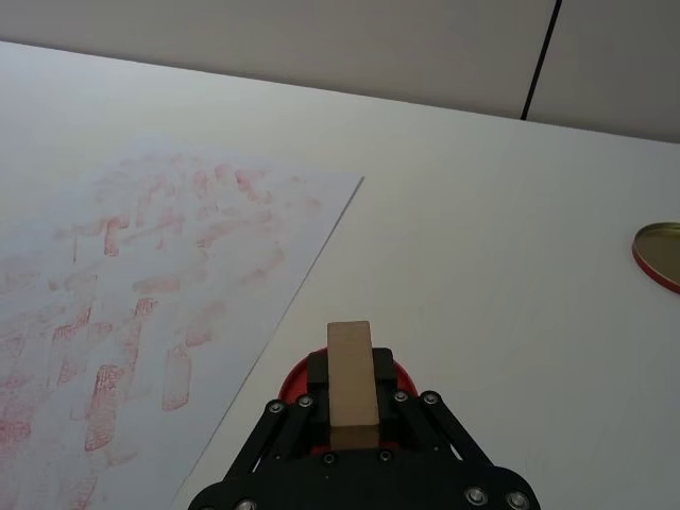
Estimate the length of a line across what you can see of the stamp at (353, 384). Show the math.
Physical span ≈ 1.7 cm
Opposite edges: (328, 386), (375, 384)
Span in the image = sqrt((375 - 328)^2 + (386 - 384)^2) = 47 px
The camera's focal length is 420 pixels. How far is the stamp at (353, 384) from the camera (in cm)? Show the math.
Depth = focal length * physical span / span in the image = 420 * 1.7 / 47 = 15.2 cm
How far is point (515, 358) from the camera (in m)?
0.219
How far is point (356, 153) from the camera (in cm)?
35.3
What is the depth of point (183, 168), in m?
0.340
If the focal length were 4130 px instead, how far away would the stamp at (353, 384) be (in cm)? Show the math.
Depth = focal length * physical span / span in the image = 4130 * 1.7 / 47 = 149.4 cm
